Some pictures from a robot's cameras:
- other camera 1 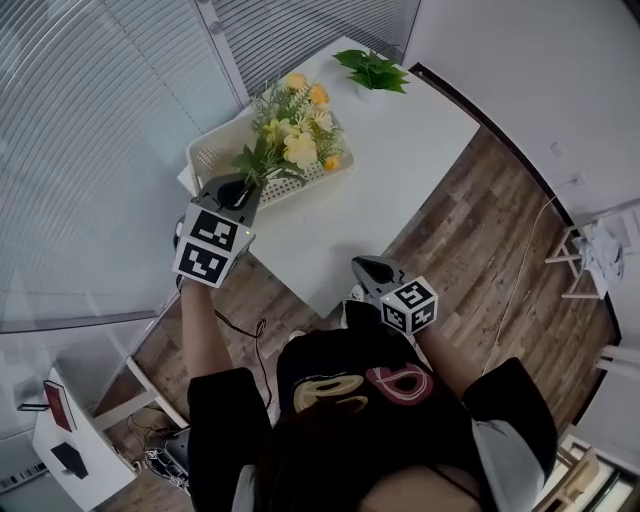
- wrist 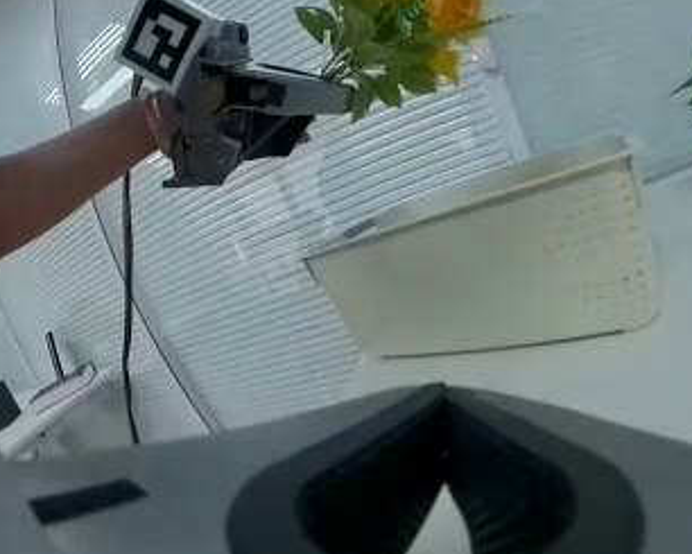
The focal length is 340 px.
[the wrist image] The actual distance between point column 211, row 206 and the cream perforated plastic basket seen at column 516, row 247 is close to 29.4in.
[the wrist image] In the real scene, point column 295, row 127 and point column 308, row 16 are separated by 3.9in, point to point.
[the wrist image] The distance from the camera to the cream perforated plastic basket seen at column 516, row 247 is 8.9in.
